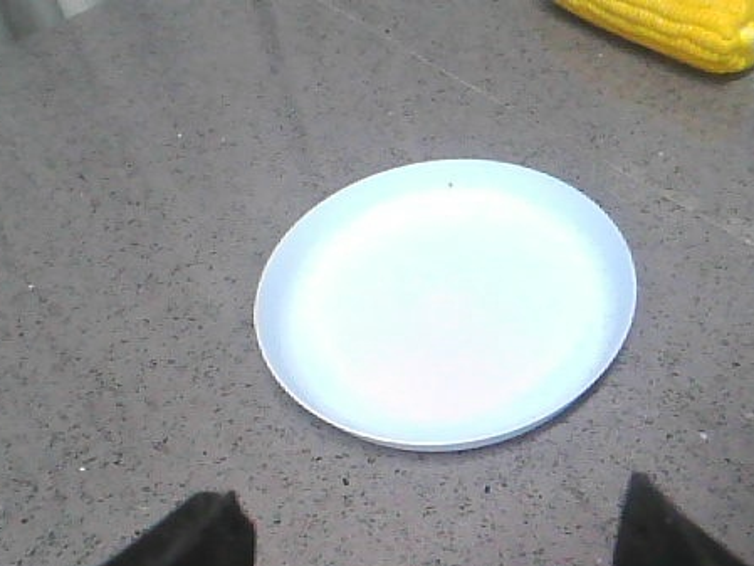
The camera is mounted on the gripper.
Say the corn is blown rightward. Does it drift toward the edge or the middle of the image? The edge.
Which half of the frame is the worse place to drop a tool that must not touch the corn, right or left? Right.
